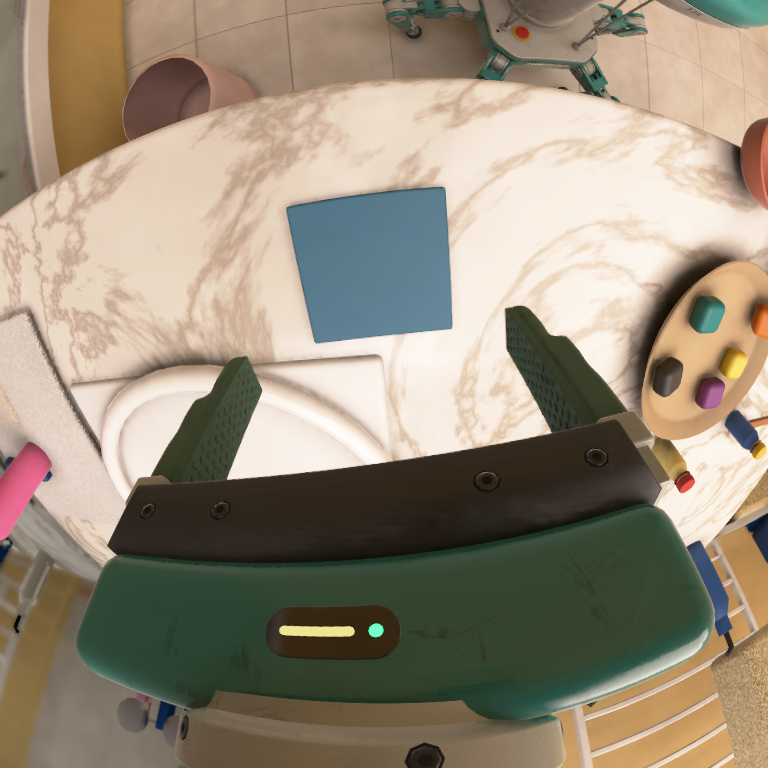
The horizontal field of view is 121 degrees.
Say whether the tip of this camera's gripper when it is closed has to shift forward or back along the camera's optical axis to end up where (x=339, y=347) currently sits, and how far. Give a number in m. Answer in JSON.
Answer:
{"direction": "forward", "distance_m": 0.141}

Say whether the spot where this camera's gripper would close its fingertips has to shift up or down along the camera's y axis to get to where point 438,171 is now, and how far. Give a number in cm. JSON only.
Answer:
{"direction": "up", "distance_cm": 12.9}

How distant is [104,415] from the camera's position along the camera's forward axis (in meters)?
0.325

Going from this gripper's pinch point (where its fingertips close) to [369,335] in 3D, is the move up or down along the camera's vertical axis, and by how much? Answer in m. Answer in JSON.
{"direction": "up", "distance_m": 0.024}

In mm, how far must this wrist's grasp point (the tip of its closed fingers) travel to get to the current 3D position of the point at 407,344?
143

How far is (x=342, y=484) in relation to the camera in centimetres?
6.5

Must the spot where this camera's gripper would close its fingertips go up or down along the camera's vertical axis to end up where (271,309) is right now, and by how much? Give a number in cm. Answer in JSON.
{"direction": "up", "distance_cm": 4.4}

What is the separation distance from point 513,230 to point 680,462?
0.334 m

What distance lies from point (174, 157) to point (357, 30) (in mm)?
1009

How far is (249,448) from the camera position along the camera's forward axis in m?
0.348

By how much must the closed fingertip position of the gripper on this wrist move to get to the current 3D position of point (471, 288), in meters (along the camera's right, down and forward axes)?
(0.070, -0.058, 0.113)

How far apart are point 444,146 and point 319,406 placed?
0.223 metres

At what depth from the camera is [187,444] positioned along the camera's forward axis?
10.5 cm

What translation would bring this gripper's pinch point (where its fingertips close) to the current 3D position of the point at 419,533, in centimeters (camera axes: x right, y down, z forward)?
(0.9, 3.7, -9.9)

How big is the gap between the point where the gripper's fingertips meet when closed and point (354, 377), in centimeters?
15.0

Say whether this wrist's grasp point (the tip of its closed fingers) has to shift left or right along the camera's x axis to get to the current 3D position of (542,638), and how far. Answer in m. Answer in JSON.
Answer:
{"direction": "right", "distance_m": 0.023}

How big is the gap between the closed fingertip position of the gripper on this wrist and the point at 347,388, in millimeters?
158

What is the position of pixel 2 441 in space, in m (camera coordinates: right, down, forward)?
(-0.627, 0.094, 0.358)

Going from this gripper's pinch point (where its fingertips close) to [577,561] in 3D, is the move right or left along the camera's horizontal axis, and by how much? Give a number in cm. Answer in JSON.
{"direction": "right", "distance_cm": 3.1}

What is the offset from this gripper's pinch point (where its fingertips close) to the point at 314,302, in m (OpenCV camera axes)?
(-0.048, -0.047, 0.114)
